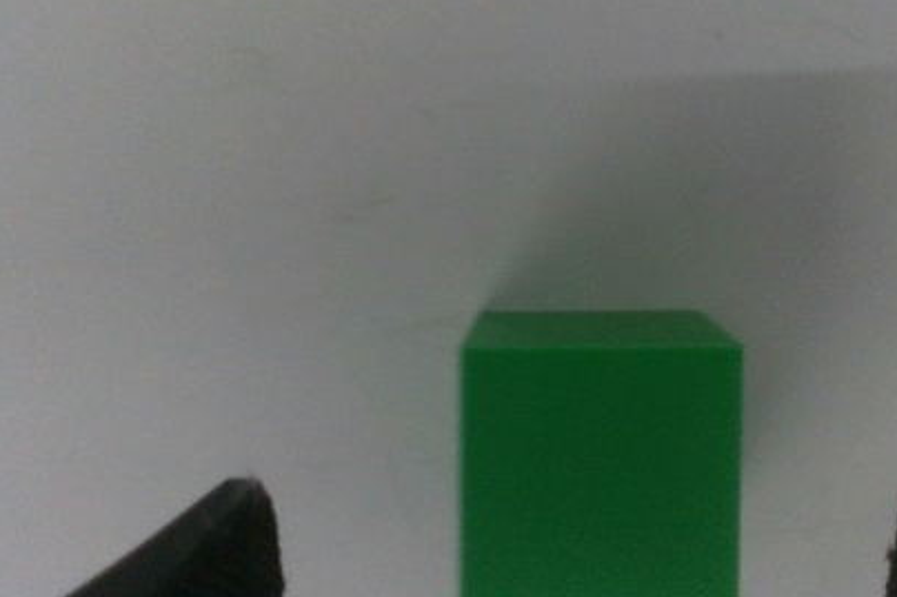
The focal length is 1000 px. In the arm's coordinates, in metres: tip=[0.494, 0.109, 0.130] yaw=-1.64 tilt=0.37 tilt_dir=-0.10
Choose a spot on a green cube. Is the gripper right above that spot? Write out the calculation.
Green cube: at (602, 389)
Spot straight below the gripper: (559, 481)
Error right in the image ≈ 0.007 m
Error up in the image ≈ 0.017 m
Image right, in the arm's axes = (cos(yaw), sin(yaw)) = (cos(-1.64), sin(-1.64)) = (-0.069, -0.998)
Image up, in the arm's axes = (-sin(yaw), cos(yaw)) = (0.998, -0.069)
Move = error right × image right + error up × image up = 0.007 × (-0.069, -0.998) + 0.017 × (0.998, -0.069) = (0.016, -0.008) m
New position = tip + move = (0.494, 0.109) + (0.016, -0.008) = (0.510, 0.101) m
Distance to move = √(0.016² + (-0.008)²) = 0.018 m
Lined up (within 0.02 m)? 0.018 < 0.02, so yes
